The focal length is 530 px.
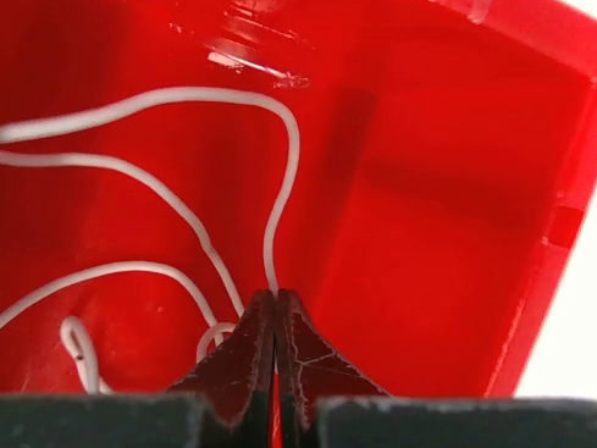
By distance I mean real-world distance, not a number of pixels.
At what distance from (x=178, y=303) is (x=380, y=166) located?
0.072 metres

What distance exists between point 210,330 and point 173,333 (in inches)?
0.44

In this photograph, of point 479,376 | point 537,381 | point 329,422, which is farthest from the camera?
point 537,381

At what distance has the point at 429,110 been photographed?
14.1 centimetres

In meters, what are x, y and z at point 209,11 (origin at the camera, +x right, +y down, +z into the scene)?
(-0.023, -0.054, 0.135)

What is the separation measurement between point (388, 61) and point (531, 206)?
48 mm

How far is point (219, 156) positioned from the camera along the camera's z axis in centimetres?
15.1

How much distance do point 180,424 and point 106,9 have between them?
12.8 centimetres

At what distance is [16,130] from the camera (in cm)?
13.1

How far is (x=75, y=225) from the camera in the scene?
0.467 feet

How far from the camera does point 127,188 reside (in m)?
0.145

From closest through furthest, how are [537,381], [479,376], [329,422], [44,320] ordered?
1. [329,422]
2. [479,376]
3. [44,320]
4. [537,381]

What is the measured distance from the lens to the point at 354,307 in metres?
0.157

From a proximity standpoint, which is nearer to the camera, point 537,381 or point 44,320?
point 44,320

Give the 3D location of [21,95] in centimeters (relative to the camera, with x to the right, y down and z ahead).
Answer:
(-6.9, -3.2, 13.0)

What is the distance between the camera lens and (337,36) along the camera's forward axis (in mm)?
126

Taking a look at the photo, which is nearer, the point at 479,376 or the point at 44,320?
the point at 479,376

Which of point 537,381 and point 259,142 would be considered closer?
point 259,142

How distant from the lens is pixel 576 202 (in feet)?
0.363

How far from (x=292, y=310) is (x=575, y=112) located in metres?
0.072

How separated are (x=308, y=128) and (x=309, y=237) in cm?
3.3

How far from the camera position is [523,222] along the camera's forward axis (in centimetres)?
11.4

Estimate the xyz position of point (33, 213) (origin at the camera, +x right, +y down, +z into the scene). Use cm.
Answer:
(-7.1, -0.3, 13.8)
